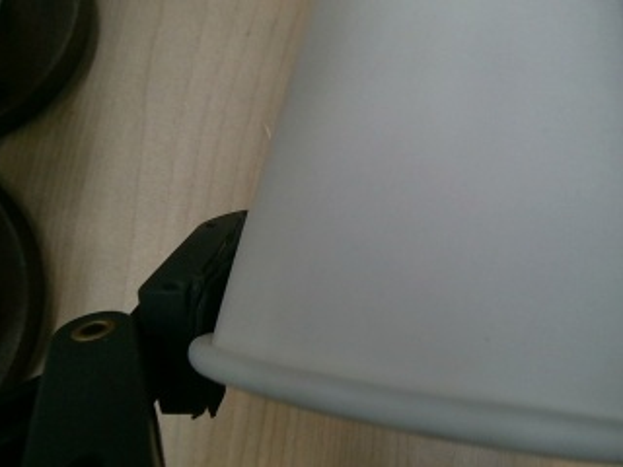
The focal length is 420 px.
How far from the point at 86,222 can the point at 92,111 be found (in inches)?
1.56

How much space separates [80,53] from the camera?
15.6 cm

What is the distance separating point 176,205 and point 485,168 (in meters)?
0.124

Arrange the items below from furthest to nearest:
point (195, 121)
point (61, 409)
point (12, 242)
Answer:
point (195, 121) > point (12, 242) > point (61, 409)

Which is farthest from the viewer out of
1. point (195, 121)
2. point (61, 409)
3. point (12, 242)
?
point (195, 121)

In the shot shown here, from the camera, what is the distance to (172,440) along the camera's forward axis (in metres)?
0.147

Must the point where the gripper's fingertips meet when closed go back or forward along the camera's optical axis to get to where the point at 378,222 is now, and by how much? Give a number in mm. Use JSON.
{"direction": "back", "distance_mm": 55}

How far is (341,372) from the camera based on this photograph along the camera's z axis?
0.168 feet

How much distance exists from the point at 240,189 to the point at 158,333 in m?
0.095

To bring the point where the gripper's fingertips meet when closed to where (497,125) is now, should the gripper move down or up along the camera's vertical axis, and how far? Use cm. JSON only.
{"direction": "up", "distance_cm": 1.7}

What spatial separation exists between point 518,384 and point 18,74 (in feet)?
0.552

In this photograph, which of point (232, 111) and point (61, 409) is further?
point (232, 111)

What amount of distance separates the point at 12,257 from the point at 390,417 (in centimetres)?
13.7

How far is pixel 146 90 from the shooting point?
15.9cm

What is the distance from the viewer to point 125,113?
0.158 metres

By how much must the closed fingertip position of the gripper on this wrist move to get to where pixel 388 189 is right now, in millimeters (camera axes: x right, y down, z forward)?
(-10, -8, -54)

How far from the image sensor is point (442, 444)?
0.154 metres

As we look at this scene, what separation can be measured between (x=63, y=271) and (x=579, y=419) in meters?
0.155

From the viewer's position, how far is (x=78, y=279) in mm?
150

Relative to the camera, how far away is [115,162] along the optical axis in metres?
0.155

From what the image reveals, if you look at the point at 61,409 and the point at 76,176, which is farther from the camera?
the point at 76,176

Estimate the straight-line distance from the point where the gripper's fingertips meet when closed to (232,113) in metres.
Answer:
0.085

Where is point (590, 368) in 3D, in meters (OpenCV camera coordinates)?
(0.033, 0.016, 0.047)

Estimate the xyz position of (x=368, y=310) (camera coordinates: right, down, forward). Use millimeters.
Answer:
(7, 9, 52)

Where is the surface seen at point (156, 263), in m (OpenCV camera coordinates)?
(-0.053, 0.011, 0.153)

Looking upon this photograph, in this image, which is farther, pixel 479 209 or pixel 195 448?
pixel 195 448

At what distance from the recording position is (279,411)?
0.495 ft
